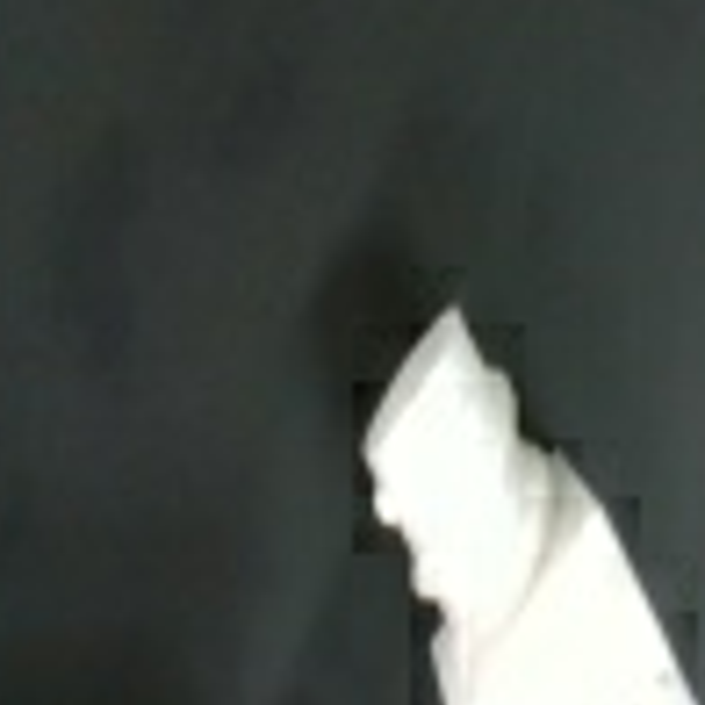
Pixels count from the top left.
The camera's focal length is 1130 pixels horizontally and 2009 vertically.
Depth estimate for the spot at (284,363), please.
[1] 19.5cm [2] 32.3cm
[1] 19.5cm
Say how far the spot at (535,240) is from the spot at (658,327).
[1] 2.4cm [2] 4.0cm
[1] 2.4cm
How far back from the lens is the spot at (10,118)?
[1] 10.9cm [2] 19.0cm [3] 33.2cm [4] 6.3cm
[2] 19.0cm
